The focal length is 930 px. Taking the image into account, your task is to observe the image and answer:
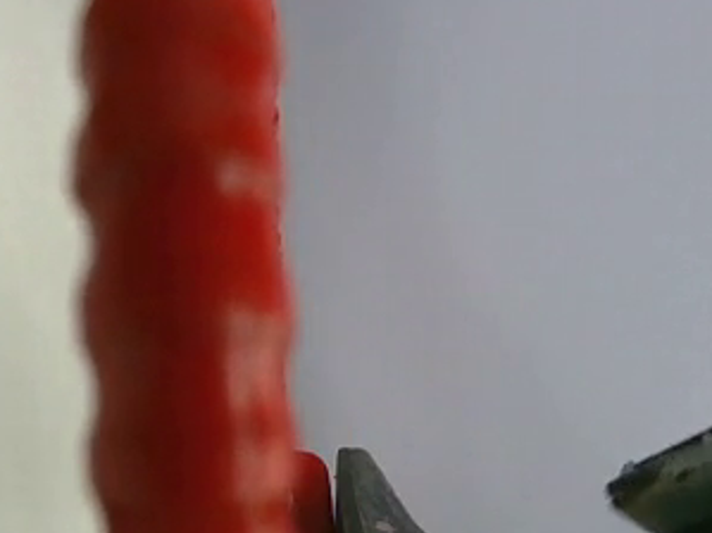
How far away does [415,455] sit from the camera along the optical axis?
78.5cm

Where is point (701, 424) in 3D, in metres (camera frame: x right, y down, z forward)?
(0.269, 0.125, 0.738)

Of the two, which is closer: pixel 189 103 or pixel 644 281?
pixel 189 103

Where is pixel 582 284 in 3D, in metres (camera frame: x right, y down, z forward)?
(0.182, 0.016, 0.771)

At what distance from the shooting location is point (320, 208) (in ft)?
2.712

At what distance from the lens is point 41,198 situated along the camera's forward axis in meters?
0.459

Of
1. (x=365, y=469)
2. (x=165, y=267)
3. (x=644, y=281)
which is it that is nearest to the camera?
(x=165, y=267)

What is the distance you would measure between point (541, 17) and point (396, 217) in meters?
0.203

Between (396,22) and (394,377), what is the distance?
1.009 feet

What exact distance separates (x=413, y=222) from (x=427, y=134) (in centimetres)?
7.6

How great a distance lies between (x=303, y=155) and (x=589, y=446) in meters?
0.347

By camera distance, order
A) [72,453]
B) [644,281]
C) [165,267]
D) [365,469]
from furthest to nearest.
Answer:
[644,281]
[72,453]
[365,469]
[165,267]

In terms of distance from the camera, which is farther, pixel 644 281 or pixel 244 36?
pixel 644 281

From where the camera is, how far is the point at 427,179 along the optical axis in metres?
0.808

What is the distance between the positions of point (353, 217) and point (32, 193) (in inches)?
15.71

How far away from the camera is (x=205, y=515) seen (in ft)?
0.190

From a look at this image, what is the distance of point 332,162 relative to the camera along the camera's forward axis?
82.8 cm

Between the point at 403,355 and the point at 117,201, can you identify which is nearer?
the point at 117,201

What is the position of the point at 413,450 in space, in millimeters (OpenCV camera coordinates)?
(48, 157, 785)

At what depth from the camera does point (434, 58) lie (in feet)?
2.690

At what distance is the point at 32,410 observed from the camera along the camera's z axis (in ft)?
1.350

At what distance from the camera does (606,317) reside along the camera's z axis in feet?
2.506

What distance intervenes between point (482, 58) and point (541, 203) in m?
0.135
